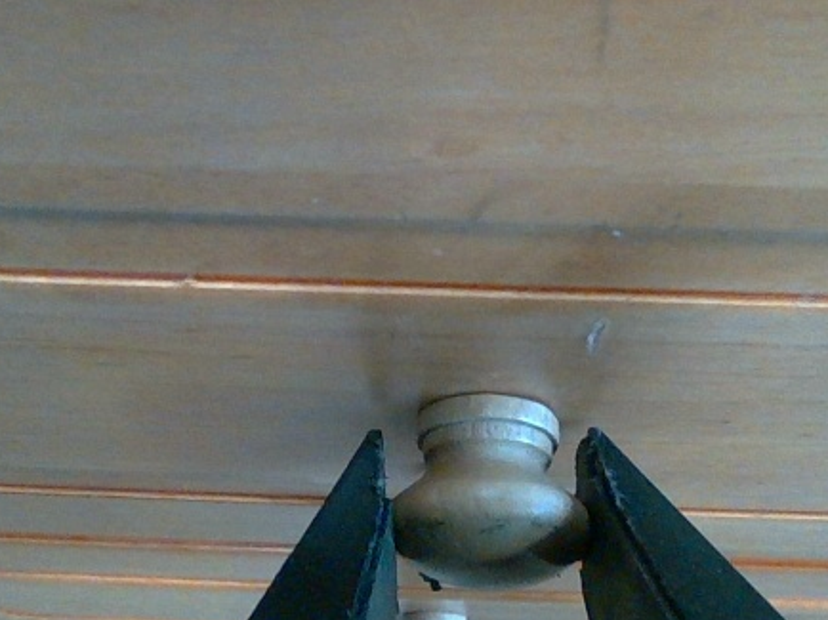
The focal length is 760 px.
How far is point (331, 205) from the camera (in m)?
0.062
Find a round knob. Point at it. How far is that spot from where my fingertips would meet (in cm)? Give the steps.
Where the fingertips would meet: at (463, 452), depth ≈ 10.0 cm
Round knob: at (485, 519), depth ≈ 8.1 cm
Ahead = object depth - fingertip depth = 8.1 - 10.0 = -1.9 cm
Right of the fingertips ≈ 0.1 cm
Down from the fingertips ≈ 0.3 cm
Straight-line distance = √(ahead² + right² + down²) = √((-1.9)² + 0.1² + 0.3²) = 1.9 cm
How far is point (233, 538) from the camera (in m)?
0.145
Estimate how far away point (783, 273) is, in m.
0.067
